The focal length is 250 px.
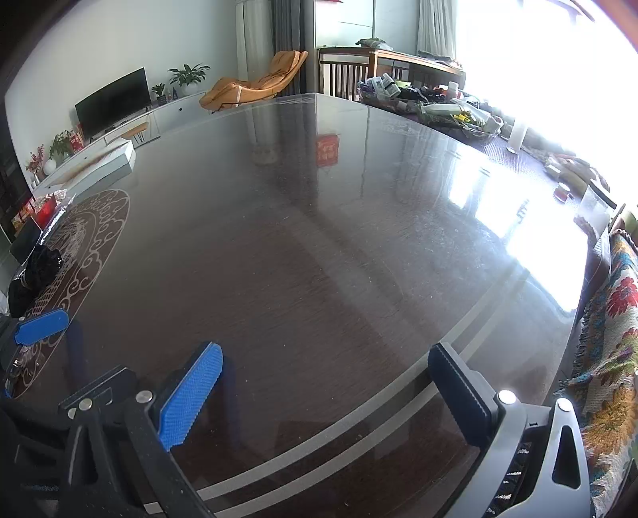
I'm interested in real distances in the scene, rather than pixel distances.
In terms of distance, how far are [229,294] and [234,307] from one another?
0.035 ft

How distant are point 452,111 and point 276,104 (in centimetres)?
43.4

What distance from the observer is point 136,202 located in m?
0.216

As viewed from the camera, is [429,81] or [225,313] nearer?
[225,313]

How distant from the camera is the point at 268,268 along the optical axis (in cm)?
15.1

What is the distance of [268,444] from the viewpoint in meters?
0.088

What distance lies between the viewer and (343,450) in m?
0.087

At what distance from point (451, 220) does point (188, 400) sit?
0.705 feet

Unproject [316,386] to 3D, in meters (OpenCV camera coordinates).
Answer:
(-0.003, 0.052, 0.106)

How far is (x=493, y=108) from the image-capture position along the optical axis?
0.624 metres

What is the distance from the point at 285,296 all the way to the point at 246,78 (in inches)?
113.43

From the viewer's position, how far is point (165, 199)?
8.38 inches

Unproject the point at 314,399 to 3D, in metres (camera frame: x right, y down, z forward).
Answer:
(-0.004, 0.057, 0.102)

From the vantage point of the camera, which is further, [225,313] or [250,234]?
[250,234]

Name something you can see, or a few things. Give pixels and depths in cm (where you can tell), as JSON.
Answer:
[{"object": "glossy dark tabletop", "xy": [319, 259], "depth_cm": 15.6}, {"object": "orange lounge chair", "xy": [257, 85]}, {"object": "television", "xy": [111, 101]}]

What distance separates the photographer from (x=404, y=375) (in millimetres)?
108

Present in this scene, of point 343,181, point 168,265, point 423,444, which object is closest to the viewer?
point 423,444

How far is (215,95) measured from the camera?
1.400m
